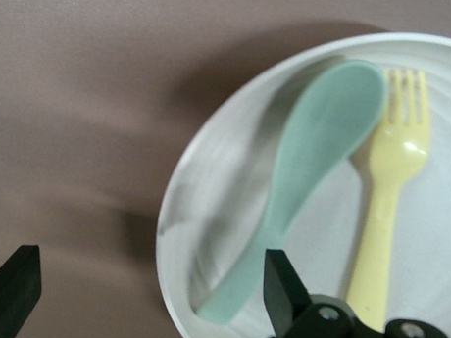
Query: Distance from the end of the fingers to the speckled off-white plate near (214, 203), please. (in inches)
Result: About 2.0 in
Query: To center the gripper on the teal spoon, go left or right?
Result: Right
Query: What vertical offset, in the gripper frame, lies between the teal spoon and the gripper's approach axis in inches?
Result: 2.7 in up
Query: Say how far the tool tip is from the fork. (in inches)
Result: About 5.1 in
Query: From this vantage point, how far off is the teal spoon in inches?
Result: About 6.6 in
